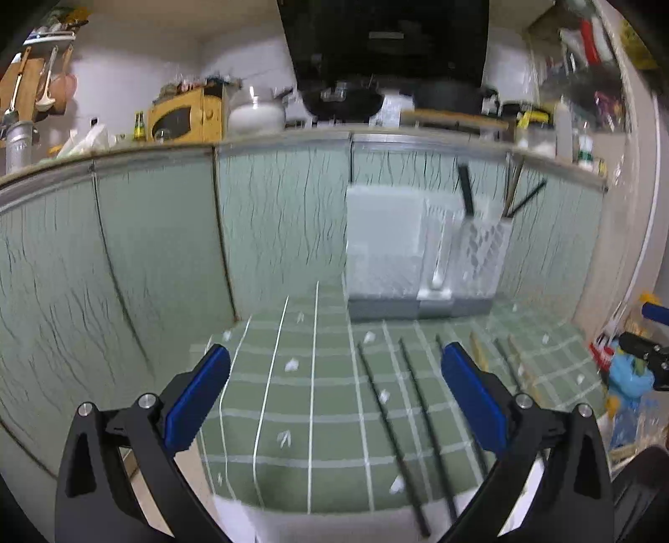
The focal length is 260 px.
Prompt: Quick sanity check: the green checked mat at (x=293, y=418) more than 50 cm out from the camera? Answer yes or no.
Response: No

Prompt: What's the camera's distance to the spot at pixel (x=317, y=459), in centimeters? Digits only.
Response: 18.3

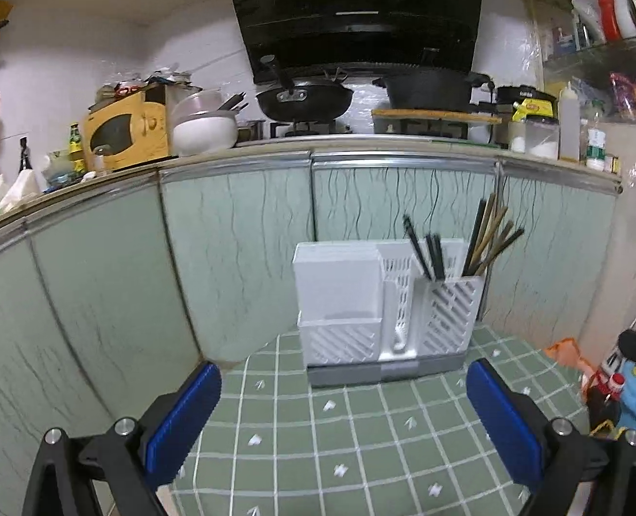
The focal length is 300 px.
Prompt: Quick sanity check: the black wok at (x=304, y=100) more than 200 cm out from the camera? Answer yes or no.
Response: No

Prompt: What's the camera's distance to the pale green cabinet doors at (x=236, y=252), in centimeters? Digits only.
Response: 80.5

